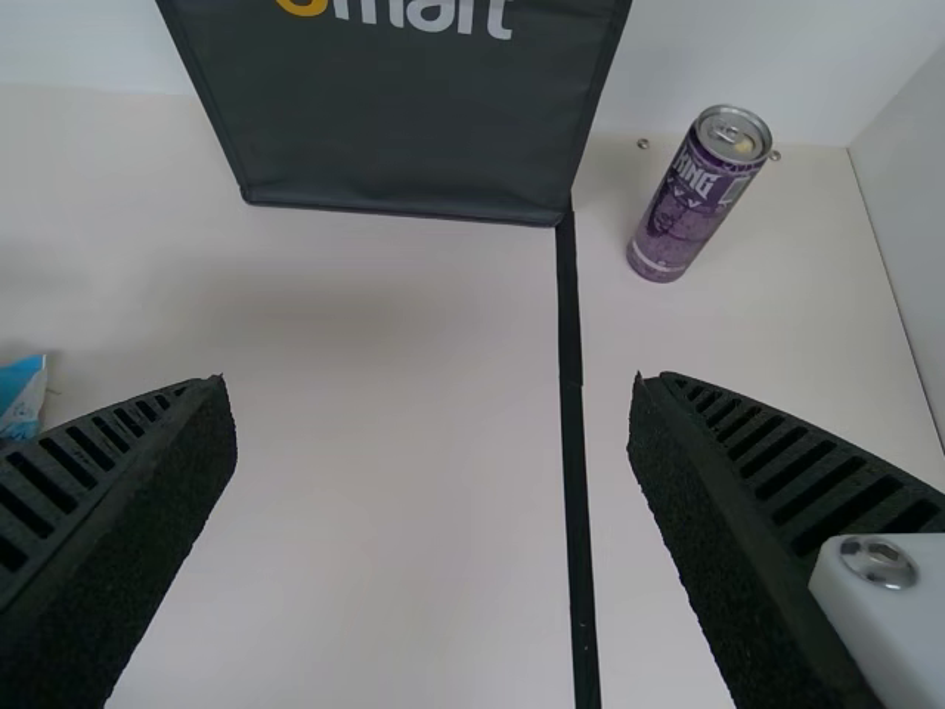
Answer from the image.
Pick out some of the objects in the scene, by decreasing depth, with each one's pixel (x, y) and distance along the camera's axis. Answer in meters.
1. blue plastic packet: [22, 383], 0.424 m
2. purple soda can: [724, 149], 0.405 m

